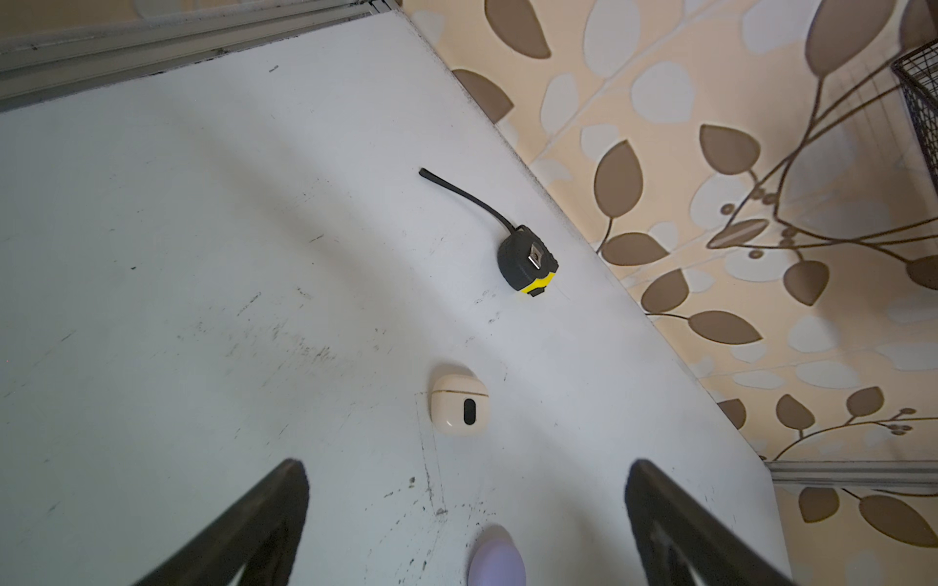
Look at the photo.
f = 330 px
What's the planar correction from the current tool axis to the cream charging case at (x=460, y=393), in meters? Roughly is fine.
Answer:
0.01 meters to the left, 0.10 meters down
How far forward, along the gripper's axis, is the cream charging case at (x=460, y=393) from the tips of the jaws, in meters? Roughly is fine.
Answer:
0.14 meters
